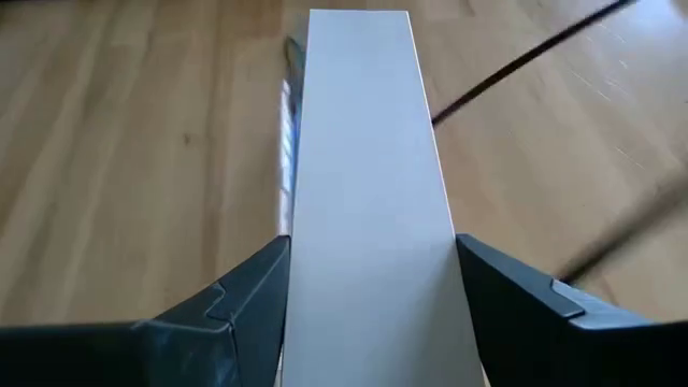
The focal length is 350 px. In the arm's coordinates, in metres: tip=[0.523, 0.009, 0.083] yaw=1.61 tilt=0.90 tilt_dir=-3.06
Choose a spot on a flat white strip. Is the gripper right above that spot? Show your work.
Flat white strip: at (366, 183)
Where the gripper would land: (378, 254)
Offset right in the image ≈ -0.003 m
Offset up in the image ≈ 0.019 m
Image right, in the arm's axes = (cos(yaw), sin(yaw)) = (cos(1.61), sin(1.61)) = (-0.039, 0.999)
Image up, in the arm's axes = (-sin(yaw), cos(yaw)) = (-0.999, -0.039)
Move = offset right × image right + offset up × image up = -0.003 × (-0.039, 0.999) + 0.019 × (-0.999, -0.039) = (-0.019, -0.004) m
Goal = tip + move = (0.523, 0.009) + (-0.019, -0.004) = (0.504, 0.005) m
Distance to move = √((-0.019)² + (-0.004)²) = 0.019 m
Lined up (within 0.02 m)? 0.019 < 0.02, so yes
